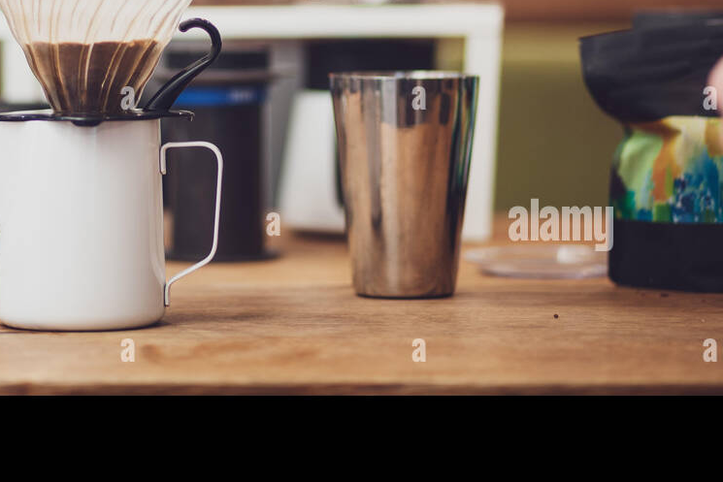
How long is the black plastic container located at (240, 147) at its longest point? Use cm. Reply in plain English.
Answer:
13.5 centimetres, roughly.
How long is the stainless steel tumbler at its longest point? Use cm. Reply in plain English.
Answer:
12.9 centimetres, roughly.
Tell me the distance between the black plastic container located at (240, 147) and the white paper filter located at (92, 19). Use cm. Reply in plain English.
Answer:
Estimated: 26.7 centimetres.
